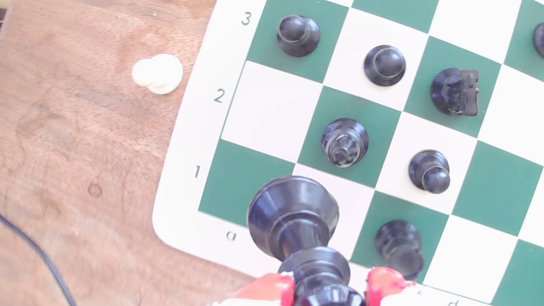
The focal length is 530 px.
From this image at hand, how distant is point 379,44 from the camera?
0.223 metres

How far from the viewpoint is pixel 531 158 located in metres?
0.218

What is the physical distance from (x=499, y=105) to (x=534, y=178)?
0.039 m

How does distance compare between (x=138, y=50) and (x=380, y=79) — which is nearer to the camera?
(x=380, y=79)

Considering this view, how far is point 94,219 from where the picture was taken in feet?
0.830

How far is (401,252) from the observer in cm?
20.6

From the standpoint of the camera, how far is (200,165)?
0.787 feet

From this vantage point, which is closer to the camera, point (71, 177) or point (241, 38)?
point (241, 38)

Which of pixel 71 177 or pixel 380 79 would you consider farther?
pixel 71 177

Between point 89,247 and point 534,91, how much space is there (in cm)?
23.5

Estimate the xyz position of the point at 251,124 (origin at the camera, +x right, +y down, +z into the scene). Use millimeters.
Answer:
(-9, -13, 235)

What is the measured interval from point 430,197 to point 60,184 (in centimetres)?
18.6

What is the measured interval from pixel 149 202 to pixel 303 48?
0.341 ft

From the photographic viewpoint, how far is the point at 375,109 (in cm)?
22.6

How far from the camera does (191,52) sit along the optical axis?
237mm

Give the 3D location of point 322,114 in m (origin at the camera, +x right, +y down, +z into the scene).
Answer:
(0.022, -0.017, 0.230)

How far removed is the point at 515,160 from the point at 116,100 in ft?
0.630

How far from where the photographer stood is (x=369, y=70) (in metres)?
0.221

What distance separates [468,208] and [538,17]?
3.87 inches

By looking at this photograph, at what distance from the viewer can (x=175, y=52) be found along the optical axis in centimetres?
23.7

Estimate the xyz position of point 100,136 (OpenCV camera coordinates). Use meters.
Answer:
(-0.086, -0.009, 0.248)
